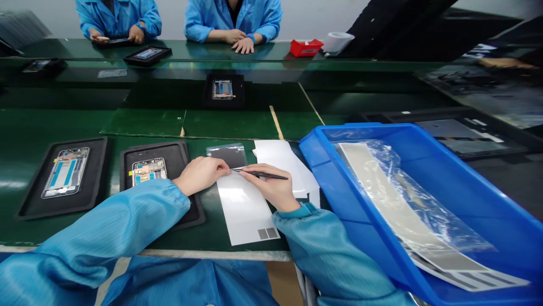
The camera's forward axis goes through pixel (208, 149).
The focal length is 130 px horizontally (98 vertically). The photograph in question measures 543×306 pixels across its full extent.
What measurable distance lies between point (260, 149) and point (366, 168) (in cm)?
26.1

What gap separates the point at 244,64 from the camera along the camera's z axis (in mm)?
1039

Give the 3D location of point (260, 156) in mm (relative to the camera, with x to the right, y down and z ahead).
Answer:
(144, 25, 369)

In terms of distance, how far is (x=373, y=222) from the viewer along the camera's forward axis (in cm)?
21.3

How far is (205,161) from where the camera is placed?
0.262m

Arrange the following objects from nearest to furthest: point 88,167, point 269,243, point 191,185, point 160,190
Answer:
point 160,190 → point 191,185 → point 269,243 → point 88,167

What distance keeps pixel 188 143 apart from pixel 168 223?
25.6cm

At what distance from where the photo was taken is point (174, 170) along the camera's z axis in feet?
1.051

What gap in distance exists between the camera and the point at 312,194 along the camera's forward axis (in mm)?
319

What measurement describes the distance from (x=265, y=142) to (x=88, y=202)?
47.5cm

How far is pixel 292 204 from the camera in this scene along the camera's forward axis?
0.849ft

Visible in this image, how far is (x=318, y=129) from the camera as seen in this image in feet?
1.022

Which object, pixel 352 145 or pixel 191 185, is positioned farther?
pixel 352 145

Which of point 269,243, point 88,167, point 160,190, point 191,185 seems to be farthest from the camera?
point 88,167

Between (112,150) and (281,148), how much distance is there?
0.488 metres

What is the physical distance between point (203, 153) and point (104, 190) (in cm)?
27.3

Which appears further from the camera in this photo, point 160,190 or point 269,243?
point 269,243

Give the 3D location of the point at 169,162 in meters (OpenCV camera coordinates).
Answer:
(-0.096, 0.040, 0.333)

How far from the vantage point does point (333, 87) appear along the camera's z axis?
72.7cm

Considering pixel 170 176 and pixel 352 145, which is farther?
pixel 352 145

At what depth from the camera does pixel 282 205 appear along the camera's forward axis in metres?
0.256

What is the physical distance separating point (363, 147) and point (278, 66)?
0.856m

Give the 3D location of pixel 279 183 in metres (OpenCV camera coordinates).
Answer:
(0.134, 0.084, 0.256)
